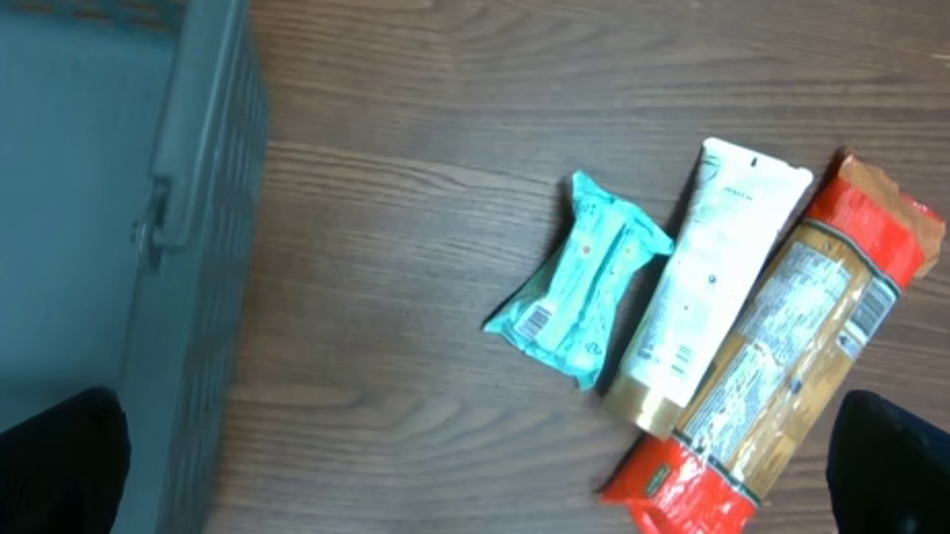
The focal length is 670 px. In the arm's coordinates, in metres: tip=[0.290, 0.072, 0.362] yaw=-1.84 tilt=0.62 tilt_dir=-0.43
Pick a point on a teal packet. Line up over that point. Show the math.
Teal packet: at (555, 320)
Where the gripper would land: (404, 319)
Offset right in the picture ≈ 0.098 m
Offset up in the picture ≈ 0.000 m
Picture right, in the arm's axes = (cos(yaw), sin(yaw)) = (cos(-1.84), sin(-1.84)) = (-0.266, -0.964)
Picture up, in the arm's axes = (-sin(yaw), cos(yaw)) = (0.964, -0.266)
Move = offset right * picture right + offset up * picture up = 0.098 * (-0.266, -0.964) + 0.000 * (0.964, -0.266) = (-0.026, -0.094) m
Goal = tip + move = (0.290, 0.072) + (-0.026, -0.094) = (0.264, -0.022) m
Length of the move = sqrt((-0.026)^2 + (-0.094)^2) = 0.098 m
Lined up to begin with (within 0.02 m)? 0.098 >= 0.02, so no
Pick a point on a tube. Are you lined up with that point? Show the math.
Tube: at (751, 186)
Where the gripper would land: (404, 319)
Offset right in the picture ≈ 0.236 m
Offset up in the picture ≈ 0.093 m
Picture right, in the arm's axes = (cos(yaw), sin(yaw)) = (cos(-1.84), sin(-1.84)) = (-0.266, -0.964)
Picture up, in the arm's axes = (-sin(yaw), cos(yaw)) = (0.964, -0.266)
Move = offset right * picture right + offset up * picture up = 0.236 * (-0.266, -0.964) + 0.093 * (0.964, -0.266) = (0.027, -0.252) m
Goal = tip + move = (0.290, 0.072) + (0.027, -0.252) = (0.317, -0.180) m
Length of the move = sqrt(0.027^2 + (-0.252)^2) = 0.253 m
Lined up (within 0.02 m)? 0.253 >= 0.02, so no
